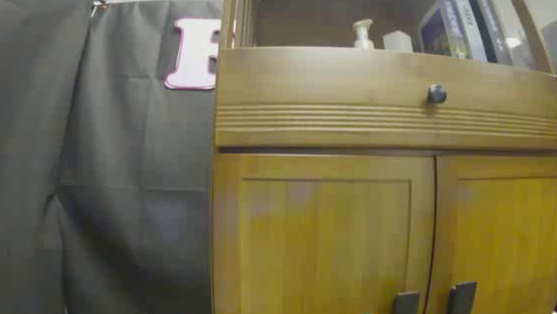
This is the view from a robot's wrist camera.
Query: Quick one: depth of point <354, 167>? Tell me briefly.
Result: Roughly 16 inches.
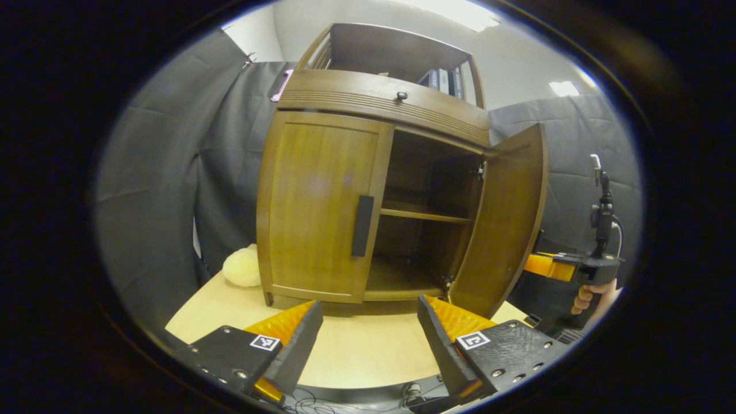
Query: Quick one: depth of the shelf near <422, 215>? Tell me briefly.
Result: Roughly 19 inches.
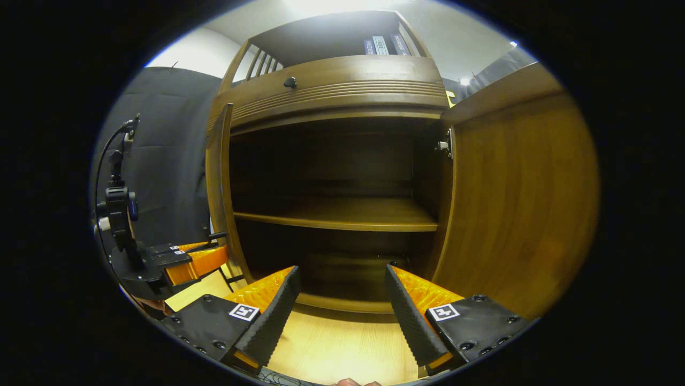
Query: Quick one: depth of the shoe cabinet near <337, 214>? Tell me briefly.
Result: Roughly 15 inches.
